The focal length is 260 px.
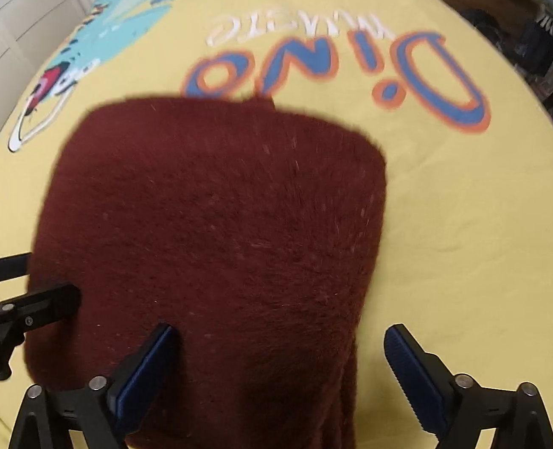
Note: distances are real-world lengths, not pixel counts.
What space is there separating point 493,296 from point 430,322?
6.2cm

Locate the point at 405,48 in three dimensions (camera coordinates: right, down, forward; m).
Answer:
(0.163, -0.236, 0.253)

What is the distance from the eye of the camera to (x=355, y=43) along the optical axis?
256mm

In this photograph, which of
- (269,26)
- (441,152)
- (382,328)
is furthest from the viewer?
(269,26)

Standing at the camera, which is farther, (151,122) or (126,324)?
(151,122)

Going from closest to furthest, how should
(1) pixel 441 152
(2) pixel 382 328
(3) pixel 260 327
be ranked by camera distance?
1. (3) pixel 260 327
2. (2) pixel 382 328
3. (1) pixel 441 152

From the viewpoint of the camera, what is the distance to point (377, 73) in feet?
0.74

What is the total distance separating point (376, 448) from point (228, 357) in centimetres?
12.4

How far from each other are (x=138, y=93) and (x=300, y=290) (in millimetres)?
306

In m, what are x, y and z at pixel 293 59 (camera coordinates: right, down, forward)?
(0.017, -0.181, 0.243)

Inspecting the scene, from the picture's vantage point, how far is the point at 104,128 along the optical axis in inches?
7.73

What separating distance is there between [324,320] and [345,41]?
0.32 m

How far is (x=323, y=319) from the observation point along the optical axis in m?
0.13

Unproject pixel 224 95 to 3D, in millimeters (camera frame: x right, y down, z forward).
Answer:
(-52, -129, 235)

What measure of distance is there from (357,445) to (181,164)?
0.745 ft

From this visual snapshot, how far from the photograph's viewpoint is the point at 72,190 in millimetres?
171

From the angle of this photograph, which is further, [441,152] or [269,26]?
[269,26]

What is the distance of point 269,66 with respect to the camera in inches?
9.57

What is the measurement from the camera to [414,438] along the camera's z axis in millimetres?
116

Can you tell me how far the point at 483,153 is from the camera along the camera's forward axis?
18.3 centimetres

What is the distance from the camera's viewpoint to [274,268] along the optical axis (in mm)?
138

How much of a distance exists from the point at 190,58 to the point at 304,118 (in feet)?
0.70

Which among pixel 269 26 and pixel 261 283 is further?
pixel 269 26
